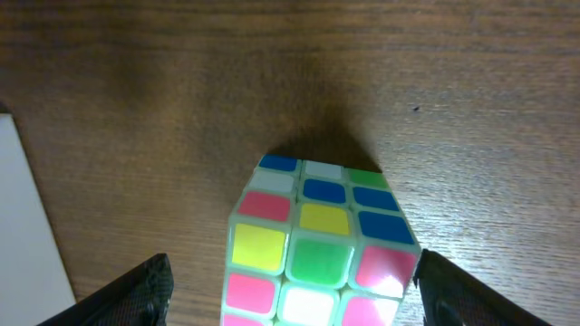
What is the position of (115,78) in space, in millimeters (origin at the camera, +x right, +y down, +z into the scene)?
(-77, -38, 131)

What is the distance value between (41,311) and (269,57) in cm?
18.1

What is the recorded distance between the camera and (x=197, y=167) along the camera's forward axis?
0.143 metres

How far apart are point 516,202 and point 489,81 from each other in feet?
0.189

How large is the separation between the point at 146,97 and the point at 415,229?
141 mm

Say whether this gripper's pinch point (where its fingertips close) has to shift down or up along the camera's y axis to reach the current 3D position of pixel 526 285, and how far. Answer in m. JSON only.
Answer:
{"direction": "down", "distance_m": 0.028}

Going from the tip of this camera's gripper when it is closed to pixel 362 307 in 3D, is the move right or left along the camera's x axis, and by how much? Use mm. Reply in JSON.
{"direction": "right", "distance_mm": 23}

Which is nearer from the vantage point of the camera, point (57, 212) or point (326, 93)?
point (326, 93)

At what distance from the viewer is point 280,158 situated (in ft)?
0.430

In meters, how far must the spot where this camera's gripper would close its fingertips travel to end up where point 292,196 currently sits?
0.024

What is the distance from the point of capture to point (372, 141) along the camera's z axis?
129 mm

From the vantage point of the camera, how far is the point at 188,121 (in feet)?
0.443

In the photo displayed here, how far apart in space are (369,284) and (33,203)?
17.2 centimetres

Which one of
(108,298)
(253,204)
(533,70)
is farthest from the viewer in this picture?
(533,70)

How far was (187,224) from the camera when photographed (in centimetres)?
15.6

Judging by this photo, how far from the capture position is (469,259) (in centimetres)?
14.5

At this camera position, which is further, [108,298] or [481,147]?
[481,147]

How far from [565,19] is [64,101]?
210 millimetres

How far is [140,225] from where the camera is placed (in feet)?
0.525

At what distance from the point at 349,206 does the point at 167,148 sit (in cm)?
9.2

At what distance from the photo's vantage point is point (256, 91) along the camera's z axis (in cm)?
12.7

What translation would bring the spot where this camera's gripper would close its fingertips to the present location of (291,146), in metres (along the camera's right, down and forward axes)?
(0.002, -0.042, 0.039)

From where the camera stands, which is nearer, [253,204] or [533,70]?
[253,204]

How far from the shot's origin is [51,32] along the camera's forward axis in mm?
127

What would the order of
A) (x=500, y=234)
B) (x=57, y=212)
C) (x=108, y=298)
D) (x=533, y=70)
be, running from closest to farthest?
(x=108, y=298) < (x=533, y=70) < (x=500, y=234) < (x=57, y=212)

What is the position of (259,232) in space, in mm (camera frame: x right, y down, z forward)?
(-8, 20, 84)

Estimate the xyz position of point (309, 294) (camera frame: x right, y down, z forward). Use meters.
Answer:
(0.007, 0.040, 0.089)
